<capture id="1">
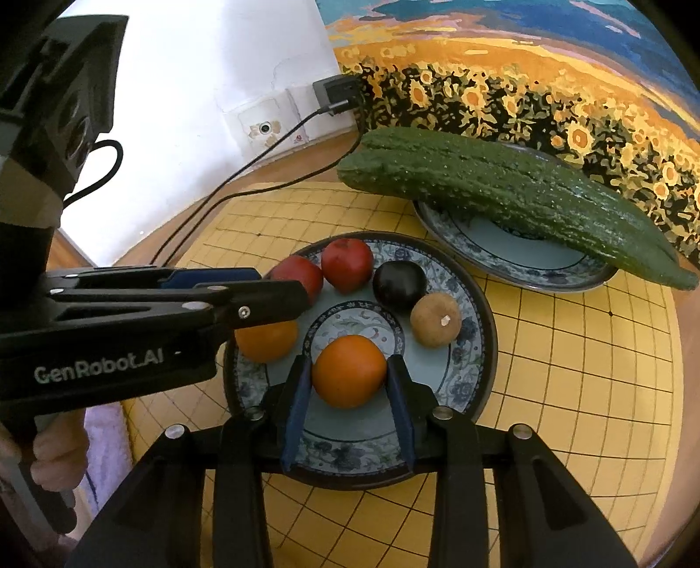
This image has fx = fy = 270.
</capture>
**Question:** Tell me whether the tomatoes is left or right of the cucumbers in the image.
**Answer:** Left.

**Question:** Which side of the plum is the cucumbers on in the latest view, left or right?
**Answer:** Right.

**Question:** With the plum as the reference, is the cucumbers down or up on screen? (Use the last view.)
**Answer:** Up.

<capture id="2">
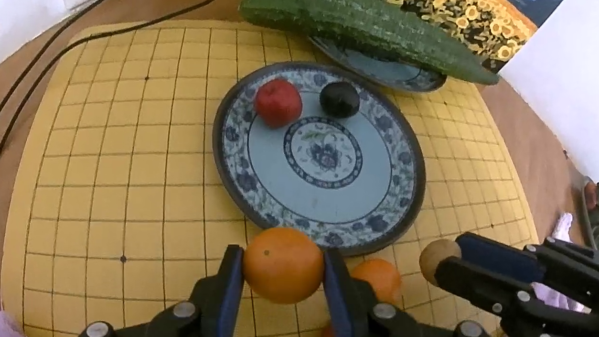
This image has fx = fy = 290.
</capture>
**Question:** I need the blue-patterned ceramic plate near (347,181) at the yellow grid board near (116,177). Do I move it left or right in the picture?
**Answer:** Left.

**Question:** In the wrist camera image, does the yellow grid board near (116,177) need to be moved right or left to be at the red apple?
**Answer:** Right.

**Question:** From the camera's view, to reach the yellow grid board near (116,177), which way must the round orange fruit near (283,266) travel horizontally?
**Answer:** Left.

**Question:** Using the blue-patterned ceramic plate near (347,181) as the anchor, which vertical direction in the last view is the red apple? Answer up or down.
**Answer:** Up.

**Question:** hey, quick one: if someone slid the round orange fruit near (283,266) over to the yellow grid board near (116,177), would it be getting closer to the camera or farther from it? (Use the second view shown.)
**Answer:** Farther.

